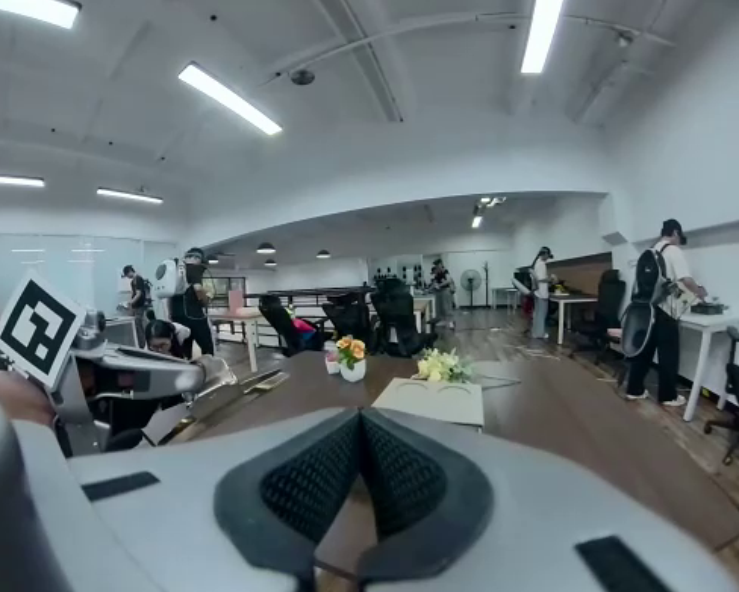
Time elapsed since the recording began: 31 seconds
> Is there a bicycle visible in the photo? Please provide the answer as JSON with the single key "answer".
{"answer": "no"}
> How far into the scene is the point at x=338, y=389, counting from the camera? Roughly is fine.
0.7 m, roughly.
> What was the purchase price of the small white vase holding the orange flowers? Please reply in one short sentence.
The price of the vase cannot be determined from the photo.
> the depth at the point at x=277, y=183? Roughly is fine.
Roughly 3.4 m from the viewpoint.
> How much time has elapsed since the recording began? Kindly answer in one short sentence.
The elapsed time since the recording began is 31 seconds.
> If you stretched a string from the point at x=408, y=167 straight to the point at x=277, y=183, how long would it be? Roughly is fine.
I get 2.2 m.
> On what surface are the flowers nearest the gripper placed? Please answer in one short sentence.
They are placed on a brown tabletop.
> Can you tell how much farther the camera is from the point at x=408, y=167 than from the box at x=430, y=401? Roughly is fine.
Something like 2.3 m.
